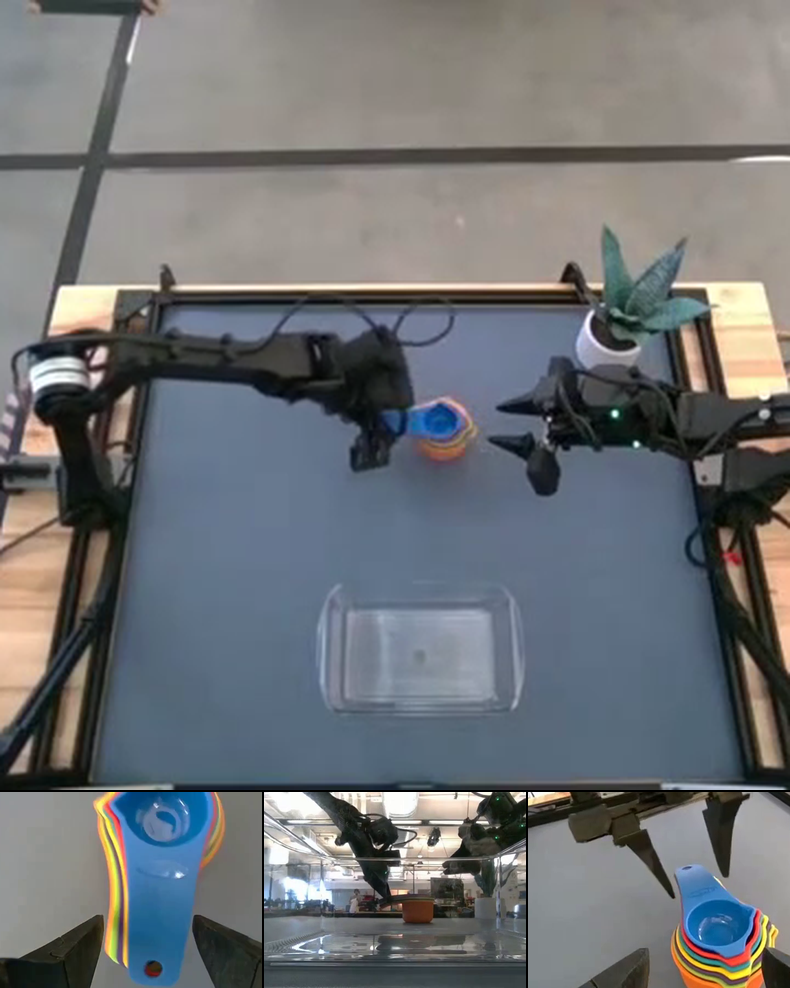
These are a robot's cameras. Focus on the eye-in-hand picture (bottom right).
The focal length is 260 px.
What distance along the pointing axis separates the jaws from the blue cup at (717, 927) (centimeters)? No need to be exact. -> 9
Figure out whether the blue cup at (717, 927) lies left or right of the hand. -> right
